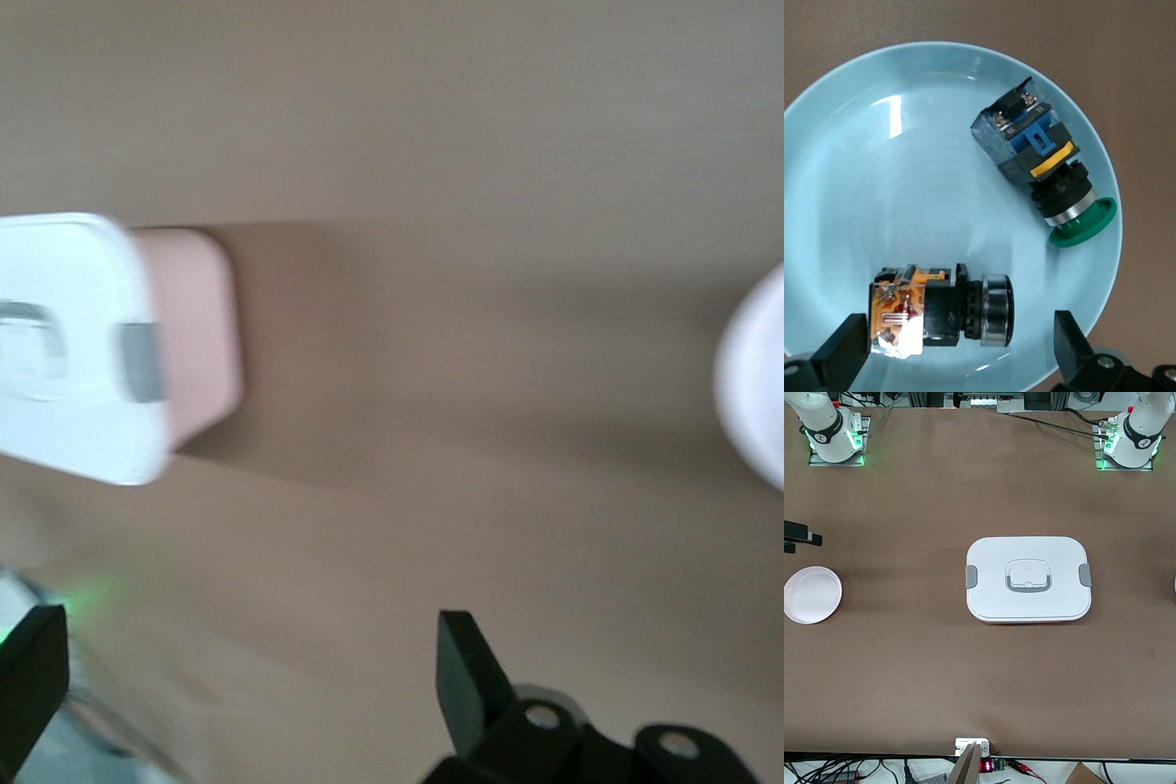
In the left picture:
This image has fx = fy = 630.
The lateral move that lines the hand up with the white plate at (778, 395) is 31.3 cm right.
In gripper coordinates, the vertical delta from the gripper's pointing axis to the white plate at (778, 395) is 3.3 cm up.
